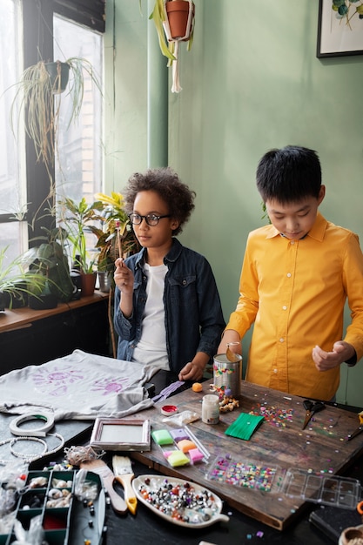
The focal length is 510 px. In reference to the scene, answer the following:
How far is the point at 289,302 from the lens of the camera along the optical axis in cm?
184

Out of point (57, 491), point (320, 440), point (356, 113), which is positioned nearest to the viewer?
point (57, 491)

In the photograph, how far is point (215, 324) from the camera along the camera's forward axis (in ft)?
7.02

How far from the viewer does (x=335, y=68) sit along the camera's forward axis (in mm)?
2871

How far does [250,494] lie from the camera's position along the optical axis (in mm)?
1124

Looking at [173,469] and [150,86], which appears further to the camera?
[150,86]

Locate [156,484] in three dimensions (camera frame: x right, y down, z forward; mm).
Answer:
(-59, 493, 1185)

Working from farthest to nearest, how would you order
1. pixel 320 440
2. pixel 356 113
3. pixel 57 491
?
pixel 356 113
pixel 320 440
pixel 57 491

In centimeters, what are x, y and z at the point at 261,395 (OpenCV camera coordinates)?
(26, 39, 163)

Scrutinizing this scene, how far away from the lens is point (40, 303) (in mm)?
2834

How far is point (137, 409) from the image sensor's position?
150 cm

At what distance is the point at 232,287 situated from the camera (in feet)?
11.1

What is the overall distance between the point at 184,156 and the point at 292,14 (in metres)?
1.06

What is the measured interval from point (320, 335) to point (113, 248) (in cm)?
160

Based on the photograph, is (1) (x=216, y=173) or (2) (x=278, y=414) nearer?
(2) (x=278, y=414)

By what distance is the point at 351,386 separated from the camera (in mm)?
3037

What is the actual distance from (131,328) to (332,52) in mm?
1935

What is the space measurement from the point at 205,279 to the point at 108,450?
1.01m

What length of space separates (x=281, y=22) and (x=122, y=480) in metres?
2.74

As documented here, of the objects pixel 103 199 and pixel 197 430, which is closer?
pixel 197 430

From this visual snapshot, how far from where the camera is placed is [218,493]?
1.14 meters

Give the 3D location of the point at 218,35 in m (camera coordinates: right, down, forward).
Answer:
(0.23, -1.49, 3.19)

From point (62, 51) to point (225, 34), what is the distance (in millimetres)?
1009
